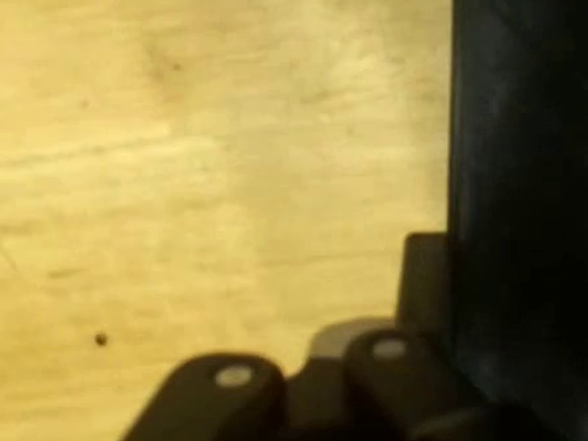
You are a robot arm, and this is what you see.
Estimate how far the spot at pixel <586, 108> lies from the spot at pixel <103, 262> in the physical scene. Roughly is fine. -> Best guess: 19 cm.
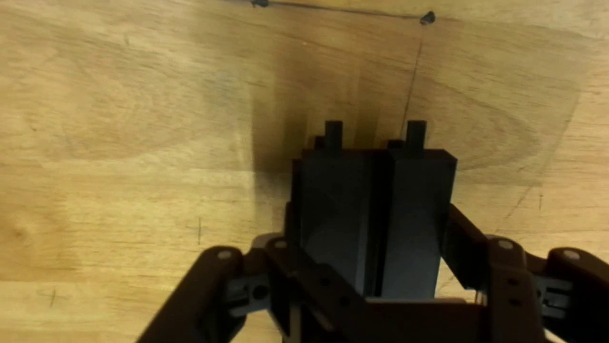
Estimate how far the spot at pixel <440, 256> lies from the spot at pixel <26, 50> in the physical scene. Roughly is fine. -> Best guess: 19 cm.
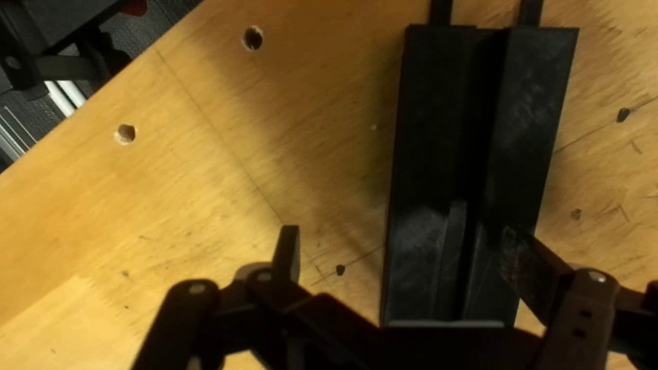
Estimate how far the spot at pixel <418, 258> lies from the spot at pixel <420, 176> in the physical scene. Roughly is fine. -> Best guess: 4 cm.
